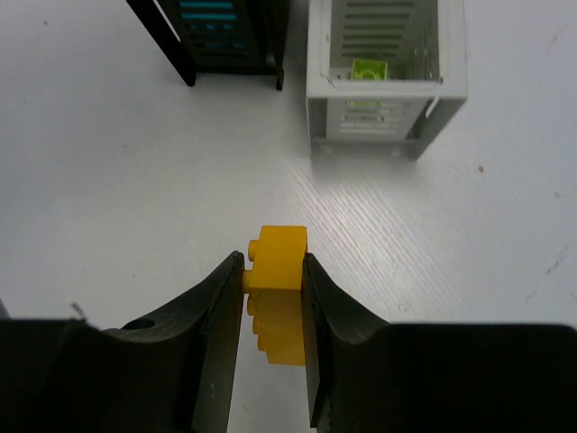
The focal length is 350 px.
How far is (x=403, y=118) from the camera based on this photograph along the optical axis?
284 millimetres

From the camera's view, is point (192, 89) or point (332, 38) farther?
point (192, 89)

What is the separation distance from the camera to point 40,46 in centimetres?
42.3

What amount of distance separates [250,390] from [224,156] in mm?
235

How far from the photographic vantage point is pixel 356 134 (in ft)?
1.076

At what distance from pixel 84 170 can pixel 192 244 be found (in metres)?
0.154

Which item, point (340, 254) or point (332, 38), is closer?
point (332, 38)

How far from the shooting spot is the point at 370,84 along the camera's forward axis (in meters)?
0.234

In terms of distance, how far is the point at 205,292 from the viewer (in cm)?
9.9

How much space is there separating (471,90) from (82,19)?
457 mm

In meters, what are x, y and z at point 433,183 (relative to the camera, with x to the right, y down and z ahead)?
(0.143, -0.038, 0.349)

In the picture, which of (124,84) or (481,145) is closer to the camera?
(481,145)

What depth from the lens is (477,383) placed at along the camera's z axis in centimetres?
3.1

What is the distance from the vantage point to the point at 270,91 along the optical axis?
0.383 metres

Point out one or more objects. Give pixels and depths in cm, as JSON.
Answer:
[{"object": "white container", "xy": [388, 88], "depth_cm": 23.3}, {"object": "orange brick", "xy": [278, 257], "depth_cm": 13.5}]

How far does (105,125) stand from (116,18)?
0.450 ft

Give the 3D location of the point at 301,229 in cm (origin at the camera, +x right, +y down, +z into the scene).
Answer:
(0.5, 0.3, 14.5)

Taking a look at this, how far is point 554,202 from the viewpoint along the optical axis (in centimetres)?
33.5
